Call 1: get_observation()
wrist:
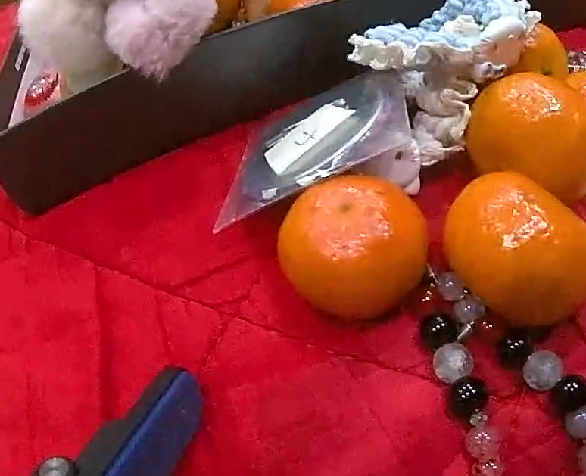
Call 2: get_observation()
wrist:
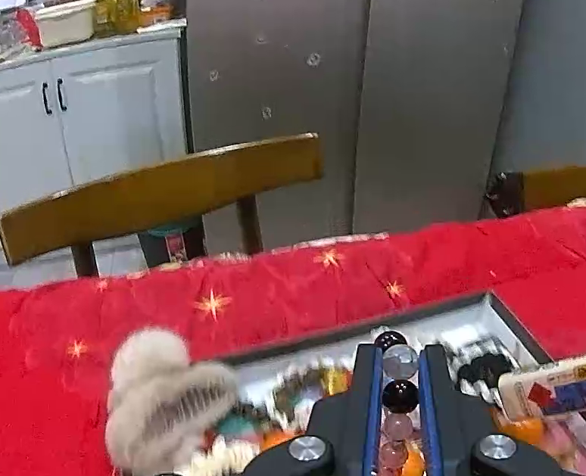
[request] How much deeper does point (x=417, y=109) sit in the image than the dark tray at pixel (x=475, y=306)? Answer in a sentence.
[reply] Point (x=417, y=109) is farther by 82.6 centimetres.
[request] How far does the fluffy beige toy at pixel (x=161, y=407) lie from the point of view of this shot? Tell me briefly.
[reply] Maybe 26.1 centimetres.
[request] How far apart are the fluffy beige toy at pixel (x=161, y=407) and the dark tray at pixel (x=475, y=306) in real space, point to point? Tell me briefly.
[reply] approx 26.3 centimetres
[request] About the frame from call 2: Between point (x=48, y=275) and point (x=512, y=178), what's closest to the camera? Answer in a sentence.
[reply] Point (x=512, y=178) is the nearer one.
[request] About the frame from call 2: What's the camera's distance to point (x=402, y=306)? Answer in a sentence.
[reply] That's 40.7 centimetres.
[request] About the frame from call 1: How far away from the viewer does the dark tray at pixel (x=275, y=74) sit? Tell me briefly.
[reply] 16.3 centimetres.
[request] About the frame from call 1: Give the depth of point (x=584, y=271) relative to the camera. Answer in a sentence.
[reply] It's about 8.9 centimetres away.
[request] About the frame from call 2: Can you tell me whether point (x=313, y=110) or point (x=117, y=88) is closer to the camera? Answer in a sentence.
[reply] Pretty sure it's point (x=313, y=110).
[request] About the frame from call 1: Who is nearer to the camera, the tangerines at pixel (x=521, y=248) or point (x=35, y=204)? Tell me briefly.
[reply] Going with the tangerines at pixel (x=521, y=248).
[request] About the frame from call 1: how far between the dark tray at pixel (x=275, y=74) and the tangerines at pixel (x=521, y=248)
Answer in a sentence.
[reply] The distance is about 11.1 centimetres.
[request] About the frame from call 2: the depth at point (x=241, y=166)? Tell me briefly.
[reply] Roughly 67.2 centimetres.
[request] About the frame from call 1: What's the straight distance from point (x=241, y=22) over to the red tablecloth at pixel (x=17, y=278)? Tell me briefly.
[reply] ~15.2 centimetres
